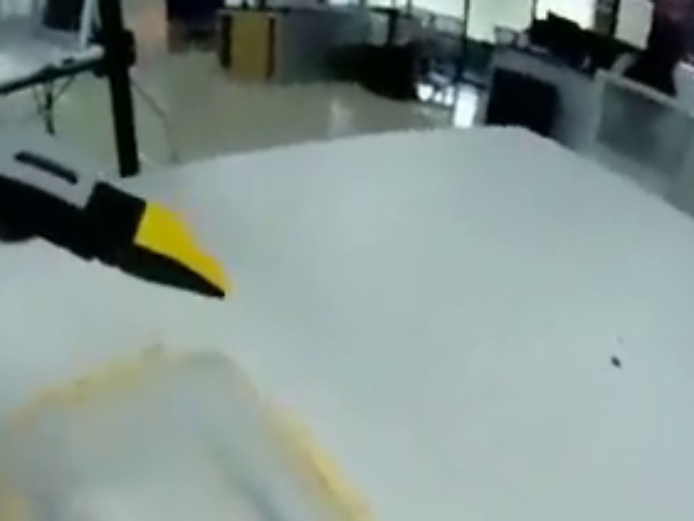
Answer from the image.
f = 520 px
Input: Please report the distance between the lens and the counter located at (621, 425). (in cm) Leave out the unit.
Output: 32.2
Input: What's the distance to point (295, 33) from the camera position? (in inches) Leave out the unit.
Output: 180.9
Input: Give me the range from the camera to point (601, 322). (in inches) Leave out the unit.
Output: 17.1
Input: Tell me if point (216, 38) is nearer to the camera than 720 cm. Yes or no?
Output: yes
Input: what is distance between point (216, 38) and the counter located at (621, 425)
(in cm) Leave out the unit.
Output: 554.3
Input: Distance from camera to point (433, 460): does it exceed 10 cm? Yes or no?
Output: yes
